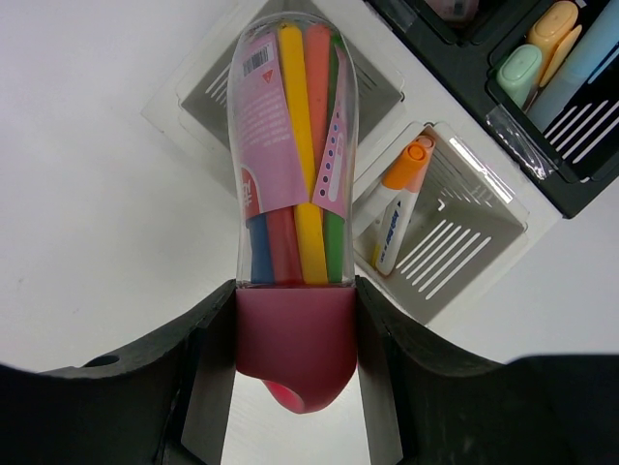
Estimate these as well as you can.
How far is the organiser at (x=476, y=193) from the end effector fingertips (inches)? Digits only.
4.8
Right or left: which way to slide the gripper toward the orange cap at (x=413, y=157)?
right
